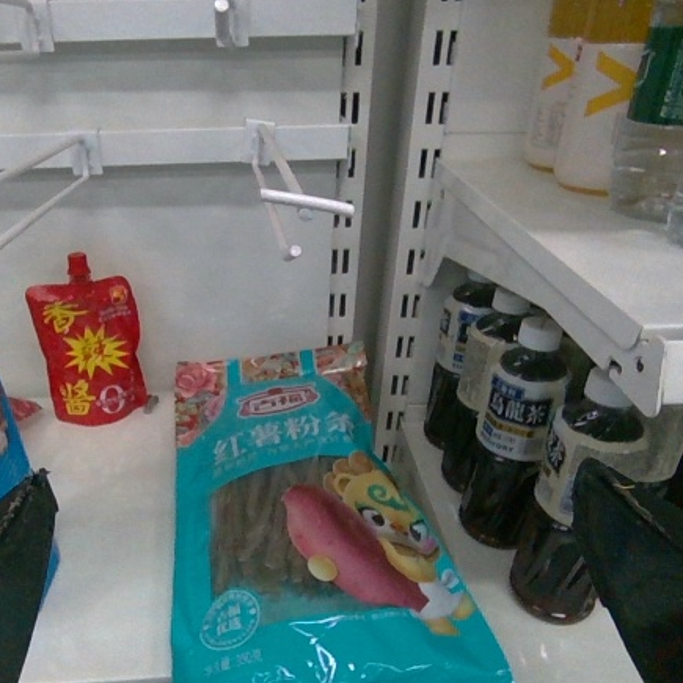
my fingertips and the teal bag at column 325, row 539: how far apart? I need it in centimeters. 35.8cm
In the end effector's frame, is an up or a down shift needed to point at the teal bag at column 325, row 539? down
